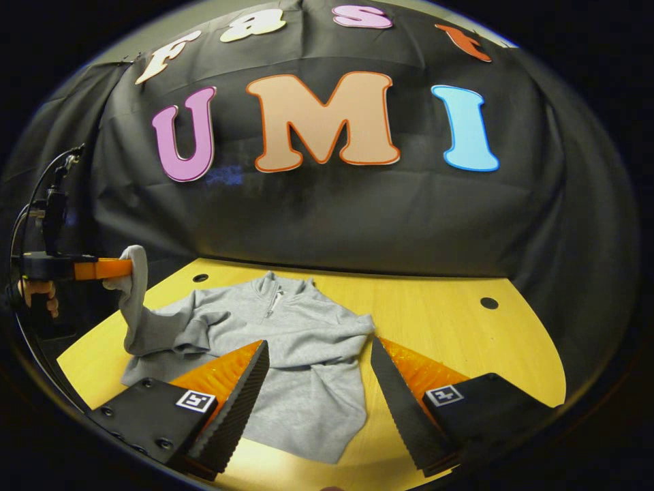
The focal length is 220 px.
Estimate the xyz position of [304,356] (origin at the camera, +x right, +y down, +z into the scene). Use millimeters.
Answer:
(-35, 209, 320)

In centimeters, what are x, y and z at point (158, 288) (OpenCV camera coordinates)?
(-57.6, 16.2, 57.6)

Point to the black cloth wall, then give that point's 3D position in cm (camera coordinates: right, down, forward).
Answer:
[322,218], at (-1.1, -8.2, 58.3)

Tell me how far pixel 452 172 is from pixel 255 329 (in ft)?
2.08

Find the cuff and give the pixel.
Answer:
[135,273]

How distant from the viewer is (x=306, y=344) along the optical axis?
1.159 ft

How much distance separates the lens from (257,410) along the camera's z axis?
0.741ft

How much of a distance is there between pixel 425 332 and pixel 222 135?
75.3cm

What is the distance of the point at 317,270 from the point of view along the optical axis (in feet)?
2.18

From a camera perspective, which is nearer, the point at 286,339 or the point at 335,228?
the point at 286,339

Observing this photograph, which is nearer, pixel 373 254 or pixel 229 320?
pixel 229 320

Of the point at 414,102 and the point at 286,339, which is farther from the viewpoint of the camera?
the point at 414,102

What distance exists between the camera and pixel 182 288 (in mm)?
581

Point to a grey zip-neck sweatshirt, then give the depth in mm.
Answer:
(288, 354), 320 mm

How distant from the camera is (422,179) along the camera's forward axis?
499mm

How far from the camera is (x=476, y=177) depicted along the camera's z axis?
0.46 metres

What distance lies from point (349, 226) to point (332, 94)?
0.40 meters

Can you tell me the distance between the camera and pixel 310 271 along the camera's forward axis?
663mm

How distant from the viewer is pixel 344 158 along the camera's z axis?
0.51m

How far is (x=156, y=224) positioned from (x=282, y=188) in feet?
1.82

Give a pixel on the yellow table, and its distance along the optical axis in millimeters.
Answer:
[458,341], 352 millimeters
